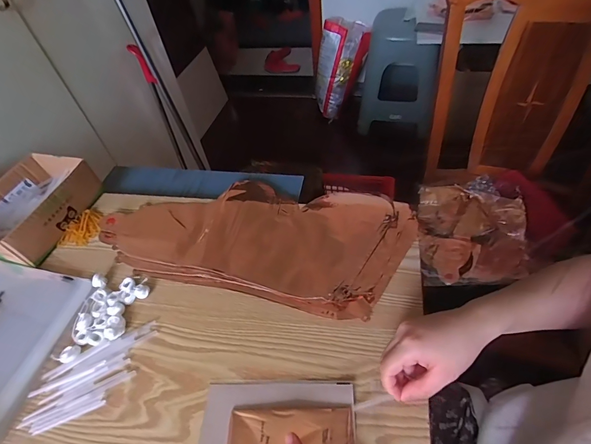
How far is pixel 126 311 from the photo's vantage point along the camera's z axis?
0.479 meters

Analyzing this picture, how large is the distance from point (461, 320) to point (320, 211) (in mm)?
278

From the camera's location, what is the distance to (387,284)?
1.512 ft

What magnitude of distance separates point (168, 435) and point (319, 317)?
21.1 centimetres

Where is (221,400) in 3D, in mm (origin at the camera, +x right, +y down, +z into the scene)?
(-84, 201, 392)

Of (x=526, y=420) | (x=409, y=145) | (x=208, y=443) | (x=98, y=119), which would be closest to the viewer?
(x=208, y=443)

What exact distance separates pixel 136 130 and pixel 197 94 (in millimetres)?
1234

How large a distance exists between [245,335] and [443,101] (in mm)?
786

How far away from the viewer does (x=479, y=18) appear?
5.575 ft

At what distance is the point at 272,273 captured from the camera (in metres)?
0.490

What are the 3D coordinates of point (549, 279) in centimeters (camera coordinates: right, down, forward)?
(28.4, 6.4, 38.9)

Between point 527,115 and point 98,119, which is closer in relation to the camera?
point 527,115

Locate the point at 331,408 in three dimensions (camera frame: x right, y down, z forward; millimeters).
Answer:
(38, 198, 371)

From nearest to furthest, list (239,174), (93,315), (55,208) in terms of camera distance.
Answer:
(93,315) < (55,208) < (239,174)

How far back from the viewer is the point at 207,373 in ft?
1.354

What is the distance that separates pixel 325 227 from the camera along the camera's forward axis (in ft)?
1.773

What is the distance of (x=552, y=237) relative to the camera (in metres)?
0.876

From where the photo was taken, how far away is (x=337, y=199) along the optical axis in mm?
585

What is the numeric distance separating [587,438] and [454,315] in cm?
13.0

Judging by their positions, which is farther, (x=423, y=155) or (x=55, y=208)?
(x=423, y=155)

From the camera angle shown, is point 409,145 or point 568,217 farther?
point 409,145

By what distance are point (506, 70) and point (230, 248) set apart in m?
0.770

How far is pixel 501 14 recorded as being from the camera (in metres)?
1.699
